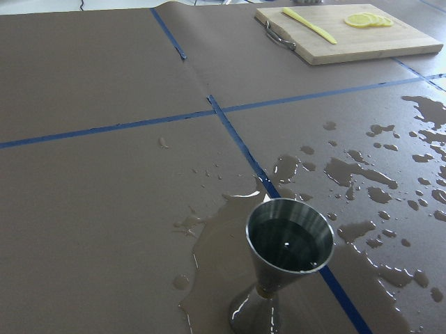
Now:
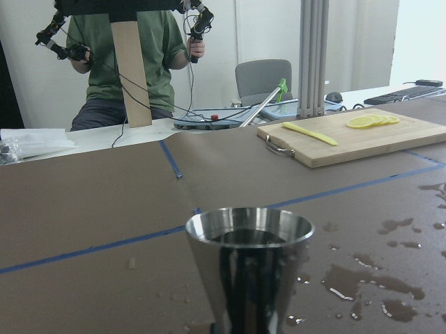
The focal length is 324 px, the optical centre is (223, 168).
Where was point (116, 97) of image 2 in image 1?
out of view
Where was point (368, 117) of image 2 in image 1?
[365, 16]
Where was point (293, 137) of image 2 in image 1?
[293, 27]
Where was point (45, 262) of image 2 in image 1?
[78, 135]
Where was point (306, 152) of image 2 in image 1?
[307, 47]
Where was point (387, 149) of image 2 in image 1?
[379, 54]
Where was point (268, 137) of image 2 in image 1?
[268, 23]
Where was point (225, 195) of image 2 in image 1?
[234, 84]
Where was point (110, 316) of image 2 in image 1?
[158, 186]
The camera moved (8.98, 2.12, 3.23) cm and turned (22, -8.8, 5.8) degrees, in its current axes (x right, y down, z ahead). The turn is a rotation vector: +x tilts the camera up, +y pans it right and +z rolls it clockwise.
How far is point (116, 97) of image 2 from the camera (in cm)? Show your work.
Match in image 1: out of view, so can't triangulate
Depth ≈ 155.3 cm
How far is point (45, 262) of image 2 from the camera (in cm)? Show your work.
Match in image 1: (78, 135)
Lens distortion: small
Corrected for the turn = (78, 135) rotated by (-22, 8.8, -5.8) degrees = (134, 273)
Parallax in x = 134 − 45 = 89 px
Pixels from centre = 134 − 223 = -89 px
Depth = (focal length × move right − pixels from centre × move ahead) / parallax = (324 × 8.98 − (-89) × 3.23) / 89 = (2909.52 − (-287.47)) / 89 = 3196.99 / 89 = 35.9 cm
